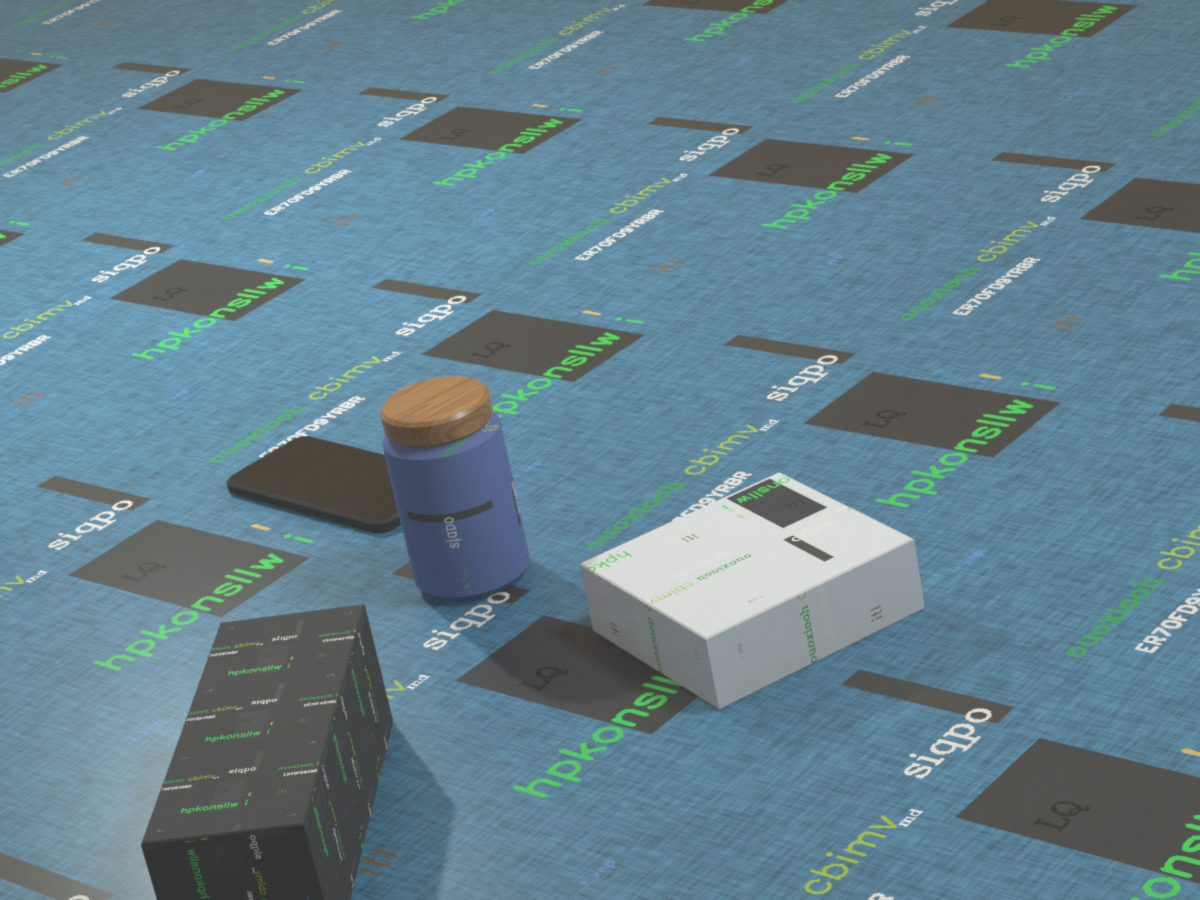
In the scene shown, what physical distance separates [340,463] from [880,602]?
0.420 m

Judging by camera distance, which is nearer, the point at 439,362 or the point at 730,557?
the point at 730,557

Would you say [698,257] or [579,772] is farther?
[698,257]

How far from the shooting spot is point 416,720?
1518 mm

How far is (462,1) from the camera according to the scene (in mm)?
2652

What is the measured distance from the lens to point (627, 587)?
151.7 centimetres

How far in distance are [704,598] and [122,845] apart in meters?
0.312

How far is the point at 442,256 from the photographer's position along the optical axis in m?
2.098

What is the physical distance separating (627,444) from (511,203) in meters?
0.446

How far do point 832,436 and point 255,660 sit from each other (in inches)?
16.54

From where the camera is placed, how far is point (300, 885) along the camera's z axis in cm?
132.7

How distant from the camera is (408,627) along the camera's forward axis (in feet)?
5.281

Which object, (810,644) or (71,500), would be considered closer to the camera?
(810,644)

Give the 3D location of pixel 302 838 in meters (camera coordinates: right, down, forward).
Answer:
(-0.131, 0.171, 1.316)

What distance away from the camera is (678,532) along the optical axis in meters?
1.561

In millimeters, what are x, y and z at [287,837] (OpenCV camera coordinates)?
(-138, 171, 1316)

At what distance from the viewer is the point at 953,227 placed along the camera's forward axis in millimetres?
1976

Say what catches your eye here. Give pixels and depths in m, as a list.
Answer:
- jar (454, 488): 1.589 m
